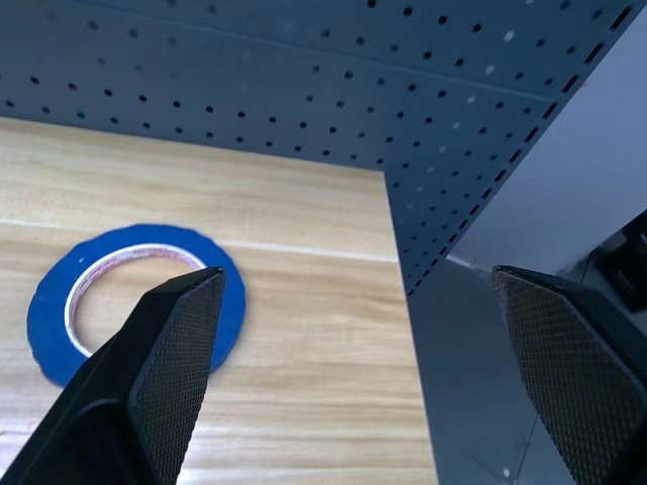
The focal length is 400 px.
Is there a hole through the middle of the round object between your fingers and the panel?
Yes, the round object is a ring with an open middle.
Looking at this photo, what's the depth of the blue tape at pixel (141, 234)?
~263mm
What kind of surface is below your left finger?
A light wood-grain tabletop.
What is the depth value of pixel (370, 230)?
~319mm
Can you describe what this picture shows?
Two black gripper fingers with textured pads reach over a light wooden tabletop holding a roll of blue tape, with a dark perforated panel behind it and a grey floor to the right.
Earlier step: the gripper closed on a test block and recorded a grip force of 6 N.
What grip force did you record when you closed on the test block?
I recorded a grip force of 6 N.
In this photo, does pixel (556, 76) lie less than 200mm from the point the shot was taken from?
no
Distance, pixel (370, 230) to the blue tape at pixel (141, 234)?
~169mm
